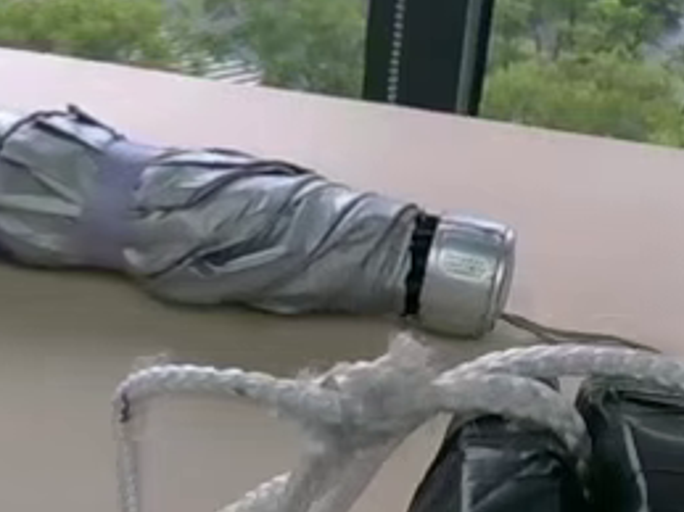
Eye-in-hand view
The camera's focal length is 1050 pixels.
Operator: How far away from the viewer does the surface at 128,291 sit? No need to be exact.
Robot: Around 13 in
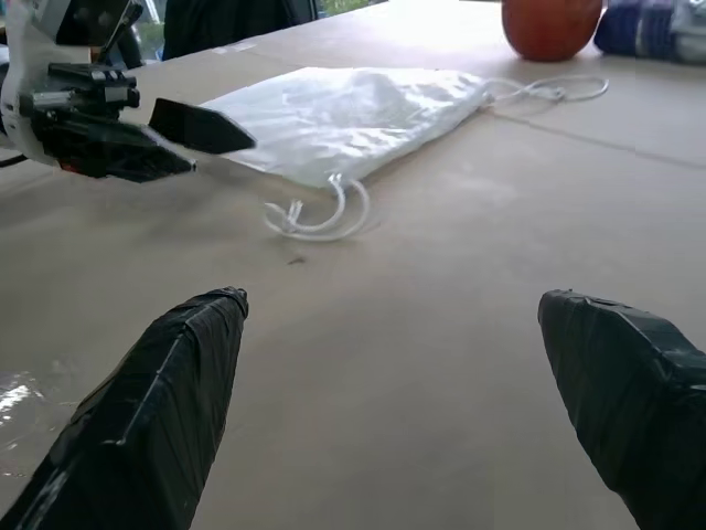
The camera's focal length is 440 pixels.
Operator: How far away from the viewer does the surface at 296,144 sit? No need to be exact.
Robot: Around 12 in
